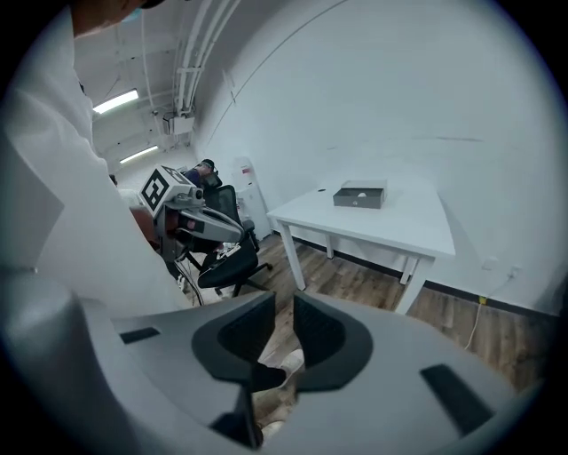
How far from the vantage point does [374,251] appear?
0.96m

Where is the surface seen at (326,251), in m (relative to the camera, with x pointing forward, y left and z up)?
(1.369, -0.441, -0.265)

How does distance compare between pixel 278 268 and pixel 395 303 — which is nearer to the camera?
pixel 395 303

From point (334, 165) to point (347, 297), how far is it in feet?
3.24

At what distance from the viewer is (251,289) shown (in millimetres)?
1199

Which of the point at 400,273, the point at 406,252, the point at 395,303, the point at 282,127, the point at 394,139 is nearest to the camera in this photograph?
the point at 406,252

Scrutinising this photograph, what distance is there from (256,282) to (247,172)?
128.3cm

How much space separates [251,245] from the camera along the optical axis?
102.2 centimetres

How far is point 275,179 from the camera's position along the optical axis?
140.3 centimetres

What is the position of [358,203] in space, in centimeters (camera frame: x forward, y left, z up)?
(52.9, -32.0, 9.4)

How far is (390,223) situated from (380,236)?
0.10m

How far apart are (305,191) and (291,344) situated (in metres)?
1.20

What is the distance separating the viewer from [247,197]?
166.3 cm

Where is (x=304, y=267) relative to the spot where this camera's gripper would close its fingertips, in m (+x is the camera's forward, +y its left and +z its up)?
(1.189, -0.211, -0.356)

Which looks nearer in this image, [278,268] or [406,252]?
[406,252]

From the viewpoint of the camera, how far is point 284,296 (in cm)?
106.2

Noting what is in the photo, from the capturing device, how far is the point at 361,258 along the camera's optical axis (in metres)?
1.08

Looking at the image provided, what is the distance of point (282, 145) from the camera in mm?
1109

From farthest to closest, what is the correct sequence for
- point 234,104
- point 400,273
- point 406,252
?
point 234,104, point 400,273, point 406,252

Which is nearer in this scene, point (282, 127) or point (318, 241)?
point (282, 127)

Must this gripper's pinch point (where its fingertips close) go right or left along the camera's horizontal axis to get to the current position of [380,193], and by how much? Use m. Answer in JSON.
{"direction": "right", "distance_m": 0.442}

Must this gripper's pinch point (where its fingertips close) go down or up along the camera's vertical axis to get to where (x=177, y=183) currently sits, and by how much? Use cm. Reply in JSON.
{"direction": "up", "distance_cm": 11.9}

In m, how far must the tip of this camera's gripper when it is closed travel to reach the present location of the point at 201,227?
0.15

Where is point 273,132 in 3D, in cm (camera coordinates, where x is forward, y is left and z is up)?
(110.3, 9.9, 86.7)

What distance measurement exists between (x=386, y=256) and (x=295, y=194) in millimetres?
978

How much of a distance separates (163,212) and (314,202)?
0.69m

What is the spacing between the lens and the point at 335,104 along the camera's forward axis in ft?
2.09
